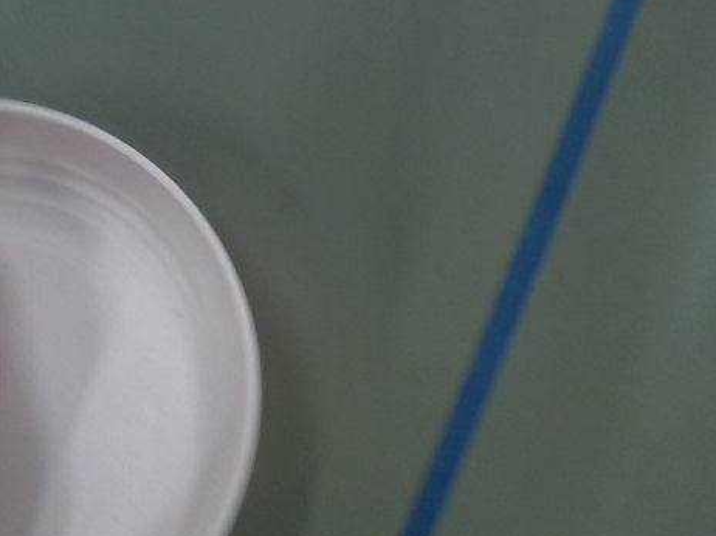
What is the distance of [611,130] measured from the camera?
258mm

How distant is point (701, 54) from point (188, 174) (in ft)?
0.610

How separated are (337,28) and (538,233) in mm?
102

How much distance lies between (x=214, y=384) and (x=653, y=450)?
0.148m

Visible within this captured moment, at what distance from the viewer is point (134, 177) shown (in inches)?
9.00

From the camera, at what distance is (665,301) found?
0.251m

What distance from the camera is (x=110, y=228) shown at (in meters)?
0.242

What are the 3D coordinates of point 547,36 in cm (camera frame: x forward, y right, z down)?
(26.2, 6.7, -8.2)

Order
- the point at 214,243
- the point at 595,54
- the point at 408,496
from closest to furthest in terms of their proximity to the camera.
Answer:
the point at 214,243 → the point at 408,496 → the point at 595,54

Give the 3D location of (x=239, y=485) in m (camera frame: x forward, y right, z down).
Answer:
(0.213, -0.036, 0.065)

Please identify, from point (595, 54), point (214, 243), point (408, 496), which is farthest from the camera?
point (595, 54)

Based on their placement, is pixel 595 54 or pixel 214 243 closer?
pixel 214 243

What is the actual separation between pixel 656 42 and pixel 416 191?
3.96 inches

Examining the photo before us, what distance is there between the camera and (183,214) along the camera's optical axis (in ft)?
0.734

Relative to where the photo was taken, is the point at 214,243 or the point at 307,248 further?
the point at 307,248

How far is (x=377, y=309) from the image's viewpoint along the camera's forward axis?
0.814ft

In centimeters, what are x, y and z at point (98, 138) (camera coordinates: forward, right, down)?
(22.4, -8.2, -4.1)

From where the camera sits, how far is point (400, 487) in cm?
24.1

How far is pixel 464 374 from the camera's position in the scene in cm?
24.6

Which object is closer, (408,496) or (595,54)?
(408,496)

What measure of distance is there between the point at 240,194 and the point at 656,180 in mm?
145

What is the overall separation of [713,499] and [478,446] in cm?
8.0

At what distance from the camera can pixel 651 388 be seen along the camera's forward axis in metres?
0.247
